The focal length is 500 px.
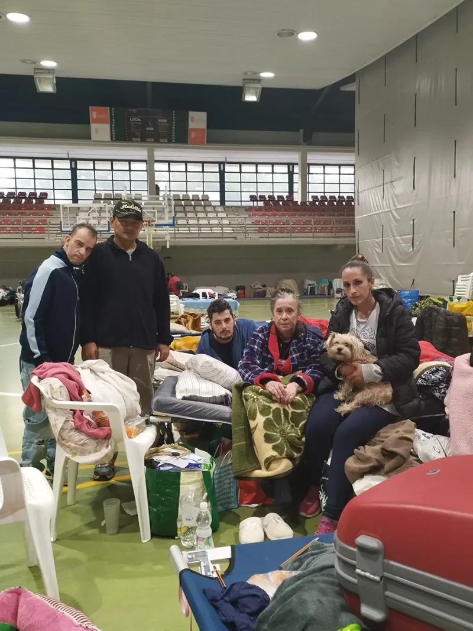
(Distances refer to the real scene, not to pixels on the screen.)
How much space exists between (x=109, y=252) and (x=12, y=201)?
18.0 m

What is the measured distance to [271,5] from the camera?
361 inches

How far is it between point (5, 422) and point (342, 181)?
20.4 metres

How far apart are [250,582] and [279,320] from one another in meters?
1.68

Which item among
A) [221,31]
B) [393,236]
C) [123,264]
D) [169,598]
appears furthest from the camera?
[393,236]

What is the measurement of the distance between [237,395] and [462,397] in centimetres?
119

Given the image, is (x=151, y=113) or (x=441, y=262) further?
(x=151, y=113)

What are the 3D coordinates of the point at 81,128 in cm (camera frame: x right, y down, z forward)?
(-589, -712, 1922)

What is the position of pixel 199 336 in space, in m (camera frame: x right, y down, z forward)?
(-0.42, 0.24, 5.80)

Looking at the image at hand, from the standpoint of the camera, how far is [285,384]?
294 centimetres

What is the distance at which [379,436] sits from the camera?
2.54 m

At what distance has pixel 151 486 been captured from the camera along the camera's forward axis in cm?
261

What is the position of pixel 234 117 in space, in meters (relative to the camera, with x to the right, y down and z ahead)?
(-0.08, -7.87, 20.05)

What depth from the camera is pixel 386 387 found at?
2.63 m

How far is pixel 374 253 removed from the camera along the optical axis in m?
13.9

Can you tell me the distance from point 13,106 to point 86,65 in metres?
7.47

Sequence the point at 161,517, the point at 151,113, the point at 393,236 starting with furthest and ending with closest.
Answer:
the point at 151,113 → the point at 393,236 → the point at 161,517

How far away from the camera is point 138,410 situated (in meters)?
2.92

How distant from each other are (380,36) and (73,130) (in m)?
12.6

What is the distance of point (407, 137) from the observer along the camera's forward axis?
39.5ft

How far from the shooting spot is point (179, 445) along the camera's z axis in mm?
3062

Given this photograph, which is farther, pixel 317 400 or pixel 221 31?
pixel 221 31

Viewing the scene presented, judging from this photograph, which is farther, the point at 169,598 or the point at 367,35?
the point at 367,35
